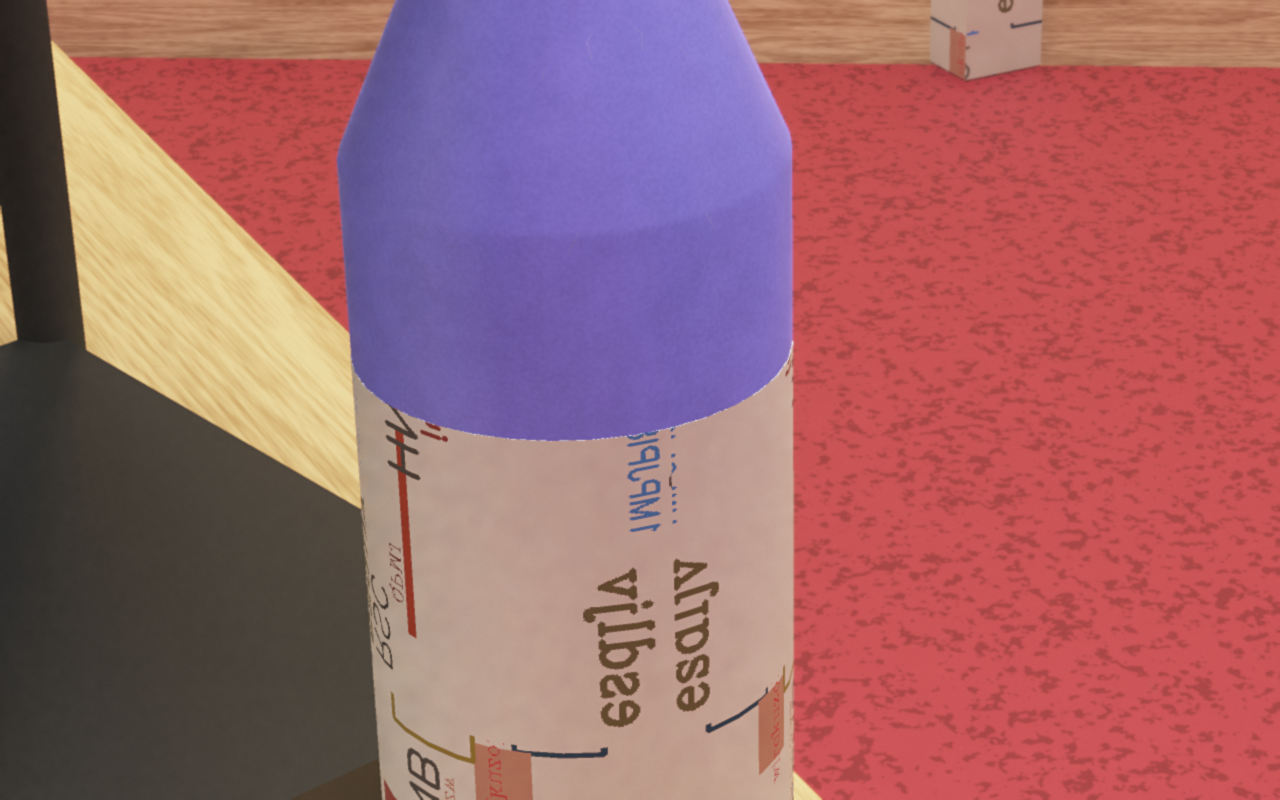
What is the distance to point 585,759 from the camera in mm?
517

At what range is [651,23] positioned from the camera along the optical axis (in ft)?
1.565

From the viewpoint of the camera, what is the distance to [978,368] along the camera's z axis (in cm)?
239.8

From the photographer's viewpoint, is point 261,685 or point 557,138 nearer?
point 557,138

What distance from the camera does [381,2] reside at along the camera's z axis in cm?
304.9

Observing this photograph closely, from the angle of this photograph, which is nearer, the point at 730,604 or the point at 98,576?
the point at 730,604

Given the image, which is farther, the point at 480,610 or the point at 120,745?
the point at 120,745

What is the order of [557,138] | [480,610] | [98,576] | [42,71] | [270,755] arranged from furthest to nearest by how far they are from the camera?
1. [42,71]
2. [98,576]
3. [270,755]
4. [480,610]
5. [557,138]

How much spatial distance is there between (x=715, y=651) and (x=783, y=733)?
0.035 m

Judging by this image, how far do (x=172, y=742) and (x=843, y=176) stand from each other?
2.133 m

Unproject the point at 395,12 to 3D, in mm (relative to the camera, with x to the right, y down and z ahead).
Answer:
(-40, -63, 493)

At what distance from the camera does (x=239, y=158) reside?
2.840 m

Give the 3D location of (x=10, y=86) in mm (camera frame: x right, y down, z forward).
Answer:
(-171, -85, 826)

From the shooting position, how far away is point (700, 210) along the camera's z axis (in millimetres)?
481

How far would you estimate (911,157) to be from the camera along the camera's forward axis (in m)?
2.803

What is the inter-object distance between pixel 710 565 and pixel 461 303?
0.211 ft

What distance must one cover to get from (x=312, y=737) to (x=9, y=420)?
18.8 centimetres

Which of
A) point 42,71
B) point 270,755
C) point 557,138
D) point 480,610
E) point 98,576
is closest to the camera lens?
point 557,138

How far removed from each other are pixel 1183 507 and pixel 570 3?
1763 mm

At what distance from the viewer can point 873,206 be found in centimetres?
270.0

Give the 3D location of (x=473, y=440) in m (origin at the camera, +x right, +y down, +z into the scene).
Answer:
(-0.027, 0.007, 0.494)

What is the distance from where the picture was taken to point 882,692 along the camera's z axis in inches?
77.47

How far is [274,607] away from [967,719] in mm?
1259
